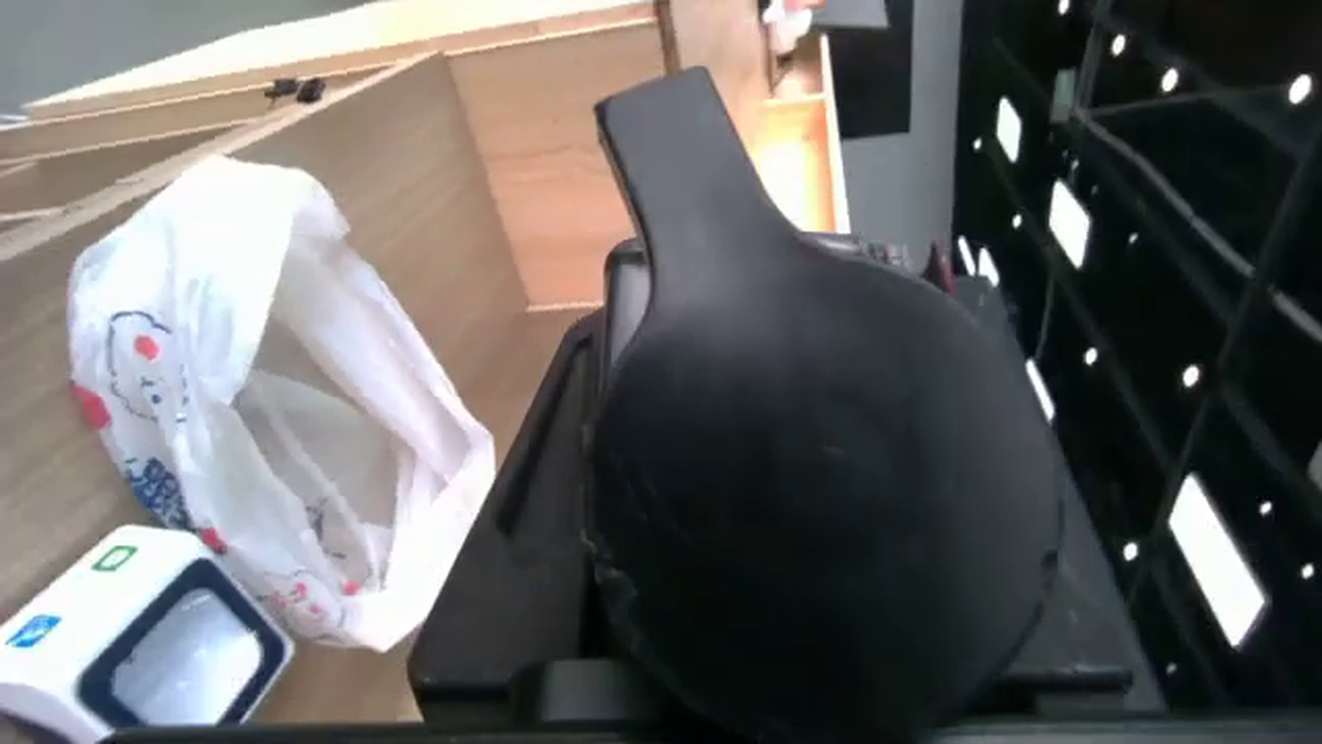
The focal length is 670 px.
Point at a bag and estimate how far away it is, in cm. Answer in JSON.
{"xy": [292, 393], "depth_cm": 49.6}
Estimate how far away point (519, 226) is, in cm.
84.4
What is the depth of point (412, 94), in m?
0.66
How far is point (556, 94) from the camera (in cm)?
74.3
